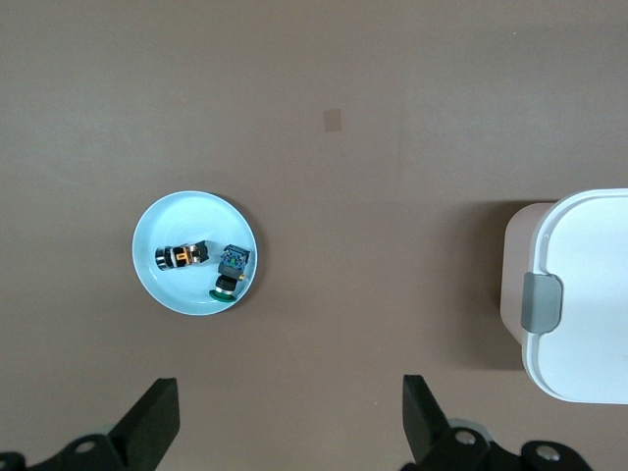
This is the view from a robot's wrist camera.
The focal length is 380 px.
Operator: The light blue plate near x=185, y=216 within 0.2 m of the fingers' ends? Return a boolean.
Robot: false
Operator: Please estimate the fingertips' distance from the orange switch. Answer in m. Just the number.
Robot: 0.410
Operator: gripper to the closed white lunch box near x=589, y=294: go left or go right?
Robot: right
Operator: Where along the depth axis is the closed white lunch box, counting from the camera (m)? Just the number.
Robot: 0.401
